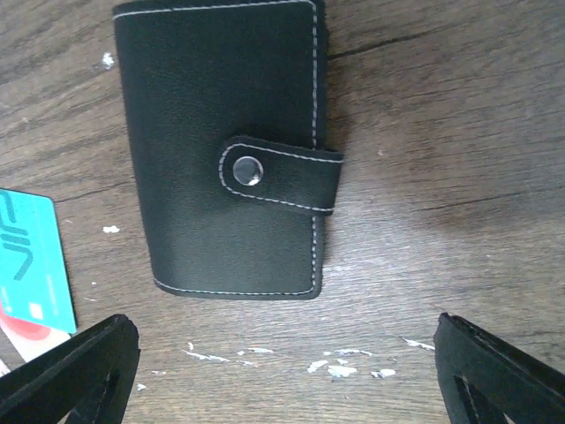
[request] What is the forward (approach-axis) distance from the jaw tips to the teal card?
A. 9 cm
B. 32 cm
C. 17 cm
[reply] A
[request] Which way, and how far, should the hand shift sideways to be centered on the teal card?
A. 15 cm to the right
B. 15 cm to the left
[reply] B
